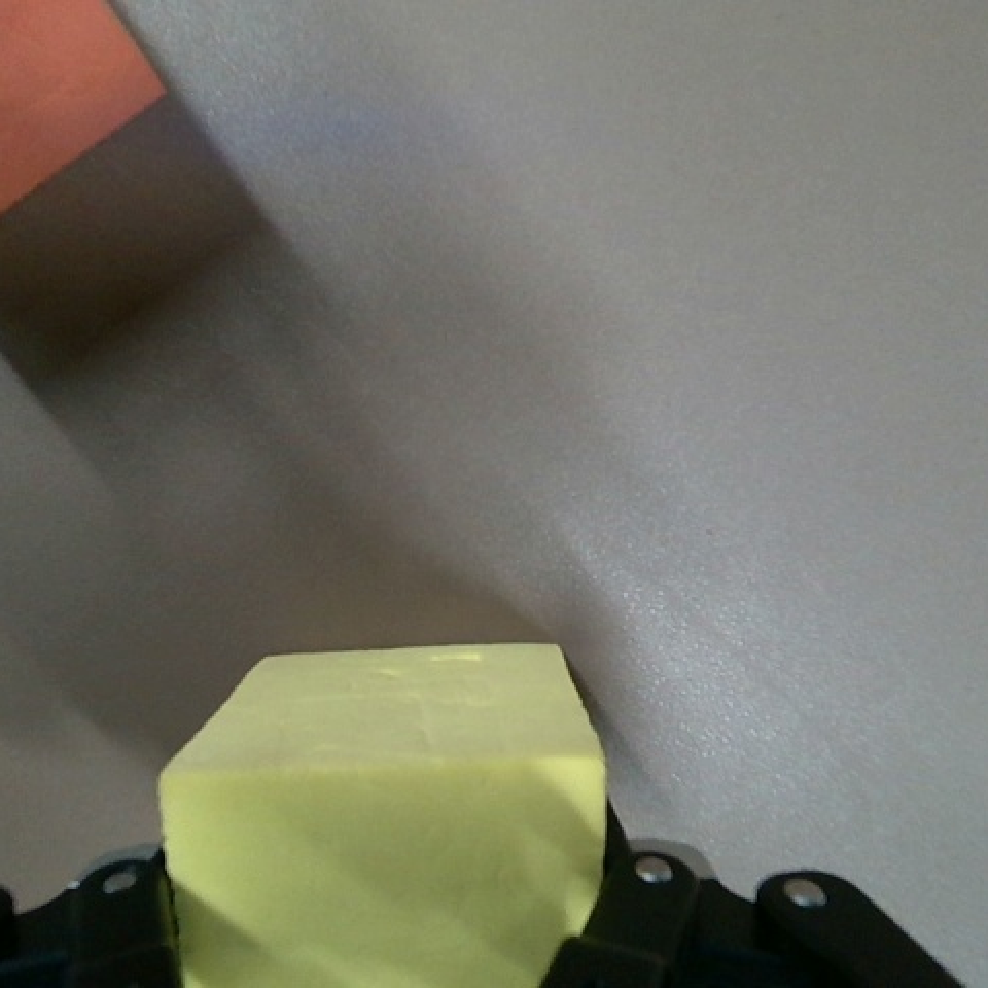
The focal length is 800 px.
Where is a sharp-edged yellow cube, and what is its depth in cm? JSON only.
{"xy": [385, 814], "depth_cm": 11.0}
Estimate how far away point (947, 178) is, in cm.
16.0
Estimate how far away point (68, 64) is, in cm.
13.5
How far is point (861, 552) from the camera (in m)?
0.167
